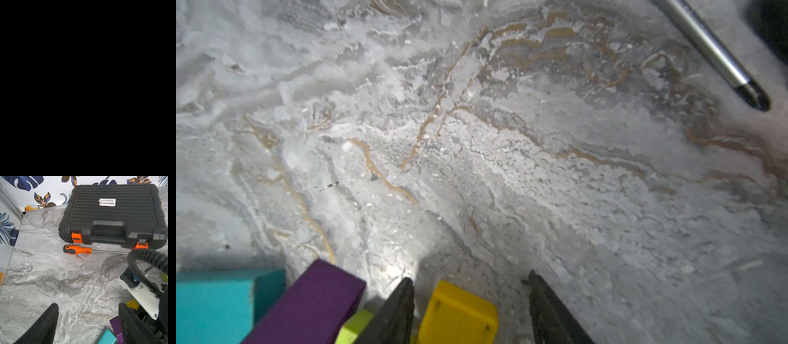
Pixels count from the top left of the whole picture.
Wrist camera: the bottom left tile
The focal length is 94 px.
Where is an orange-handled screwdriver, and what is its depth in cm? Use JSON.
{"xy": [77, 250], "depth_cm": 35.4}
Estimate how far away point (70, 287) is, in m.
0.32
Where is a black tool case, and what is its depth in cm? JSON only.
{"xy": [113, 217], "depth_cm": 33.5}
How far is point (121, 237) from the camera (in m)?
0.33
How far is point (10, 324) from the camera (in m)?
0.29
